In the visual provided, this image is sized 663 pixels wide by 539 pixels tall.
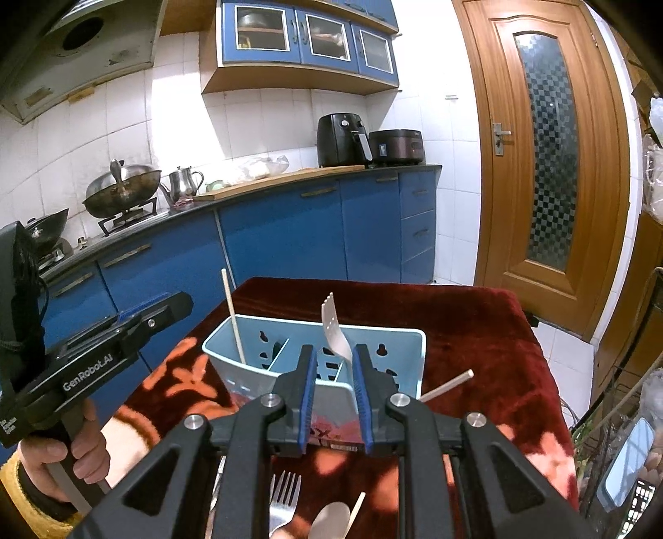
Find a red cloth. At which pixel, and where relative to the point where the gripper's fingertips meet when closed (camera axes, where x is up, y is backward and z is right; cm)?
(476, 314), offset (-0.7, -22.9, 22.9)

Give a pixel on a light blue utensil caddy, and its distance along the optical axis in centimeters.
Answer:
[385, 344], 21.2 centimeters

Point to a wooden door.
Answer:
(546, 157)

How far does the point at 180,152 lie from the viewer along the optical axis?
2.882 feet

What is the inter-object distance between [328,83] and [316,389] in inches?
59.62

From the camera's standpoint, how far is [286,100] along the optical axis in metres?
1.10

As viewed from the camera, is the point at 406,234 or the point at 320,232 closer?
the point at 320,232

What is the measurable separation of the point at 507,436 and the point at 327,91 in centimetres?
171.6

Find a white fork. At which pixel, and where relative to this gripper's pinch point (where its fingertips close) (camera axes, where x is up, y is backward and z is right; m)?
(333,327), offset (0.005, -0.074, 0.000)

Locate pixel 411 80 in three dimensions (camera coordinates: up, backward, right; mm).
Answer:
(1254, -1099, 477)

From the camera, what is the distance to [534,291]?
1077mm

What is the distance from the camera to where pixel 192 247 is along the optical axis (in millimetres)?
637

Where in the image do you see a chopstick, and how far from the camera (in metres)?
[448,385], 0.140 metres

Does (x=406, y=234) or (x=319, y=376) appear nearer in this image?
(x=319, y=376)

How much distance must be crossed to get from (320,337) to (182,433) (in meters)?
0.17

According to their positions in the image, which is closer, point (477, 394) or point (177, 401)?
point (477, 394)

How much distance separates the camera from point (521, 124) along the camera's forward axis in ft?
2.60

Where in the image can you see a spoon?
(329, 520)

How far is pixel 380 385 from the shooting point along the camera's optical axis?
91 millimetres

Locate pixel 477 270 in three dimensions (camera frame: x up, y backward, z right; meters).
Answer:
(0.104, -1.353, 0.875)

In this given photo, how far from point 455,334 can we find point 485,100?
1.32 meters

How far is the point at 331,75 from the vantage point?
0.94 metres

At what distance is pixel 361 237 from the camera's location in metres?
1.07
